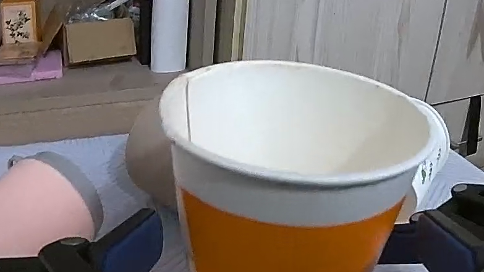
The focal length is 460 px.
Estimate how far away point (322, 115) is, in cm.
17.5
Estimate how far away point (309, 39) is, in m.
0.689
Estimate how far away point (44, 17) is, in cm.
78.3
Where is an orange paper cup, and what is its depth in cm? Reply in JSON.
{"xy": [266, 243], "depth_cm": 12.3}
